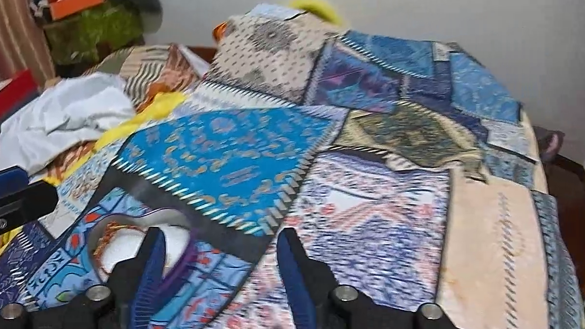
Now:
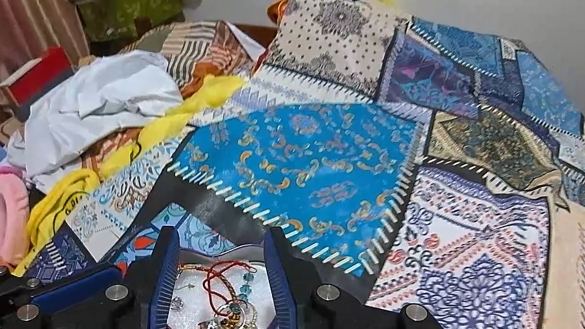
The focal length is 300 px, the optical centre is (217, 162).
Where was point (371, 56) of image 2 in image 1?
[298, 68]
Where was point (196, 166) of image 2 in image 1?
[134, 160]
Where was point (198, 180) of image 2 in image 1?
[134, 170]
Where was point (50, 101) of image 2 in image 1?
[19, 118]
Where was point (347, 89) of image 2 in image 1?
[274, 98]
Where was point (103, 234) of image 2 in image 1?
[62, 219]
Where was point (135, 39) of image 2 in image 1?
[96, 62]
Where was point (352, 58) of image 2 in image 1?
[280, 71]
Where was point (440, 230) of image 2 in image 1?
[337, 201]
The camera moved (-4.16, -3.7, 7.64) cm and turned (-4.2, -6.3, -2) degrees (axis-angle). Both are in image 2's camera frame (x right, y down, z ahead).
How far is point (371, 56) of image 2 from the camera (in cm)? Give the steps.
Same point in image 1: (298, 68)
Lens distortion: too large to triangulate
Depth by eye: about 46.6 cm
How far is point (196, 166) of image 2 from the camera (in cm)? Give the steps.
Same point in image 1: (134, 160)
Lens distortion: small
Corrected for the turn = (134, 160) rotated by (4.2, 6.3, 2) degrees = (169, 136)
Parallax in y = 136 - 166 = -30 px
Pixels from centre = 136 - 162 = -26 px
Depth = (focal length * move down - pixels from centre * move ahead) / parallax = (300 * (-3.7) - (-26) * 7.64) / (-30) = (-1110 - (-198.64)) / (-30) = -911.36 / (-30) = 30.4 cm
